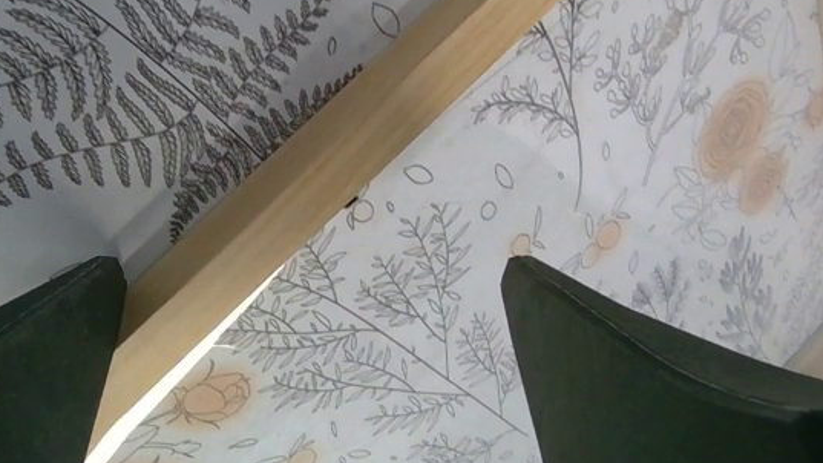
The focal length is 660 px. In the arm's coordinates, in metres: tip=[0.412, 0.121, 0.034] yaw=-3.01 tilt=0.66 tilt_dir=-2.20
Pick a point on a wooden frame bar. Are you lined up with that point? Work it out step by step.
Wooden frame bar: pixel (279, 207)
Going straight down, the gripper lands at: (293, 242)
Error right in the picture ~ -0.003 m
Error up in the picture ~ 0.010 m
Picture right, in the arm's axes = (cos(yaw), sin(yaw)) = (cos(-3.01), sin(-3.01)) = (-0.991, -0.131)
Picture up, in the arm's axes = (-sin(yaw), cos(yaw)) = (0.131, -0.991)
Move = error right * picture right + error up * picture up = -0.003 * (-0.991, -0.131) + 0.010 * (0.131, -0.991) = (0.004, -0.010) m
Goal = tip + move = (0.412, 0.121) + (0.004, -0.010) = (0.416, 0.111) m
Length of the move = sqrt(0.004**2 + (-0.010)**2) = 0.011 m
Lined up (within 0.02 m)? 0.011 < 0.02, so yes
